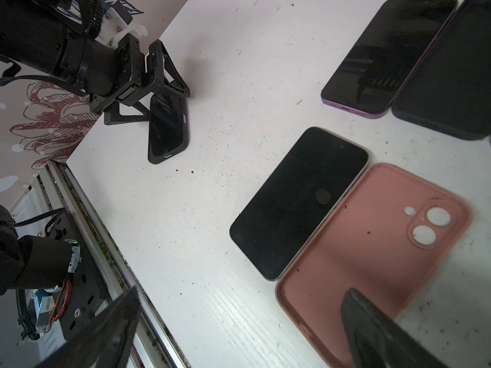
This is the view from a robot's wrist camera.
Tell me which is closer to the gripper's fingertips, the pink phone case seen at <363, 252> or the bare black phone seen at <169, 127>.
The pink phone case
If the robot picked up the black case seen at <474, 75> and carried it over to the pink phone case seen at <363, 252>, would it move up or down in the image?
Down
The bare black phone is staying where it is; to get the black case seen at <474, 75> there, must it go farther from the camera or closer to it?
Farther
Sideways direction to move the gripper away from the black case seen at <474, 75>?
Left
